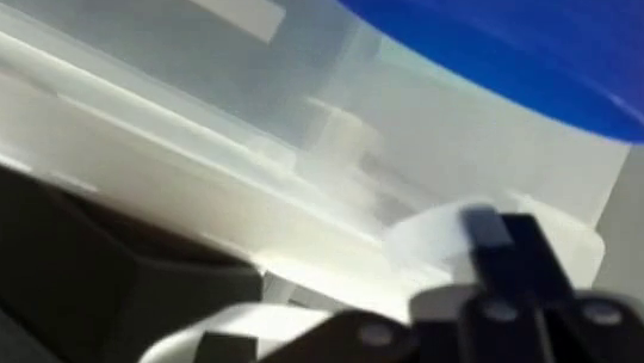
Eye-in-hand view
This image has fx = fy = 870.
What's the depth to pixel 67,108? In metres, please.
0.19

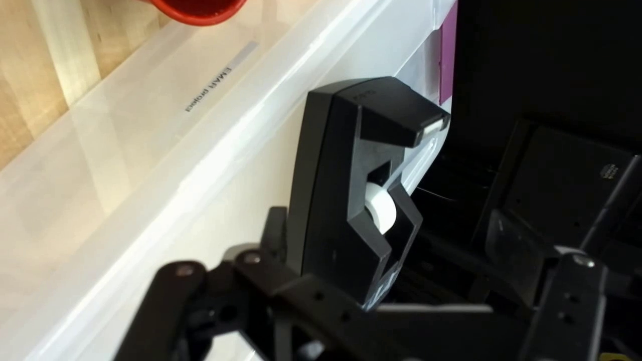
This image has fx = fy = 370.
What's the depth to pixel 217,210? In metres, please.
0.19

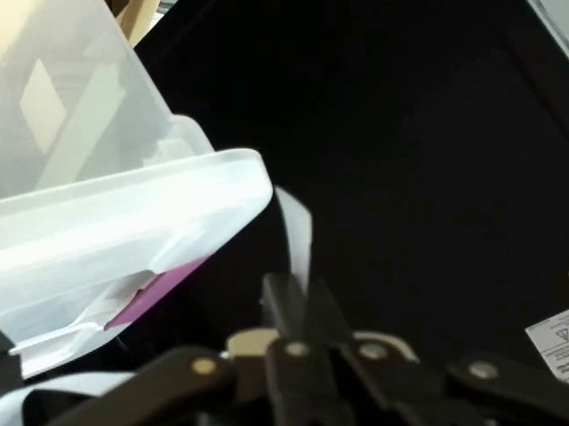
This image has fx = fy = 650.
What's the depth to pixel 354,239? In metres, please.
0.62

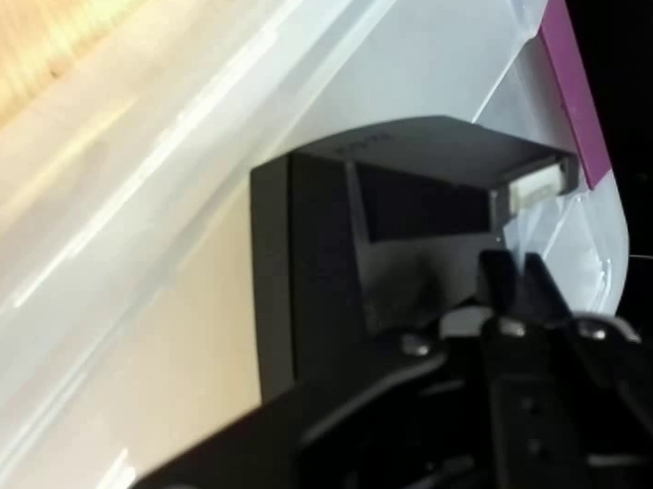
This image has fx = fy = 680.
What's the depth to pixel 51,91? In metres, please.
0.29

